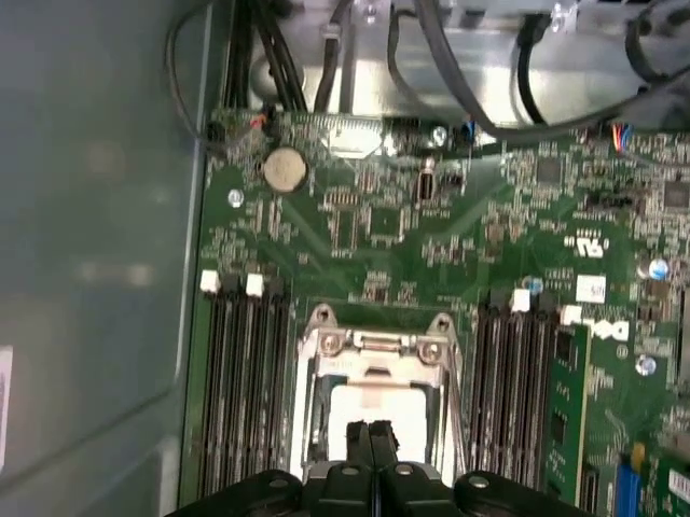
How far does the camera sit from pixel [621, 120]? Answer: 20.3 cm.
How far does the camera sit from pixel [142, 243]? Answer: 16.1 cm.
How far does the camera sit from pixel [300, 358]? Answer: 20.0 cm.
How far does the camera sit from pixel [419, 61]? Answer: 21.6 cm.
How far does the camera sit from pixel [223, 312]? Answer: 20.0 cm.
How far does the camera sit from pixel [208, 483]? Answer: 20.0 cm.
